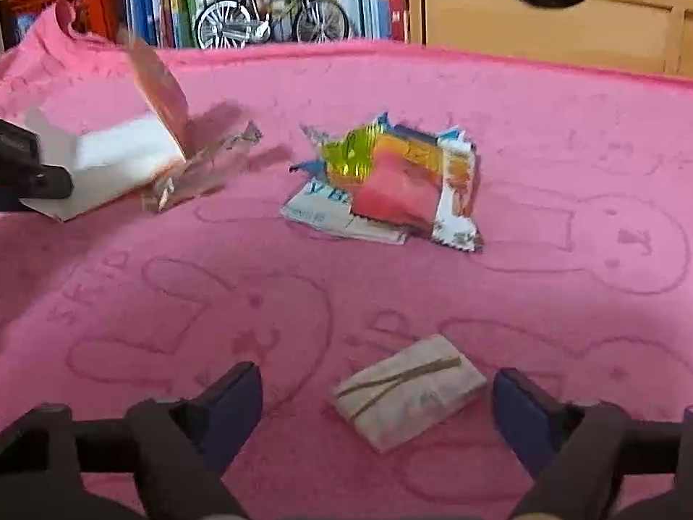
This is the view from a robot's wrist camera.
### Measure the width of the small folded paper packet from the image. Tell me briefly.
Something like 1.0 inches.

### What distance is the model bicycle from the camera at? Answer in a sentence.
It's roughly 21.7 inches from the lens.

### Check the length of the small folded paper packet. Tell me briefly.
Maybe 1.7 inches.

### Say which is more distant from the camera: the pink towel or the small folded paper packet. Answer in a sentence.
The pink towel is more distant.

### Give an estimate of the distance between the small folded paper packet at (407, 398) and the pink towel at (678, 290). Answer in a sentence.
My estimate is 5.0 inches.

